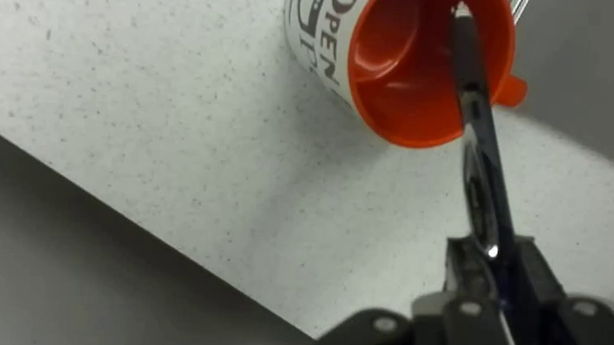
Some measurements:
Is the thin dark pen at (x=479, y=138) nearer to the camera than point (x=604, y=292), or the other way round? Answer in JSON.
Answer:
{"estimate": "thin dark pen at (x=479, y=138)"}
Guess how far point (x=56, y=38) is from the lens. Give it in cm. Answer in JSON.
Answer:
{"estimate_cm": 30.7}
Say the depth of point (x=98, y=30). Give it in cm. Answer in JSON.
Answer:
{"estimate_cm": 31.0}
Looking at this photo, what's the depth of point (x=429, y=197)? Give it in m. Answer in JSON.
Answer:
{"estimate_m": 0.415}
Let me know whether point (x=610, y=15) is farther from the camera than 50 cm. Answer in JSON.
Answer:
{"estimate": false}
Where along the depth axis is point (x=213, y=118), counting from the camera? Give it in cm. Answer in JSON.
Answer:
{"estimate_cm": 34.5}
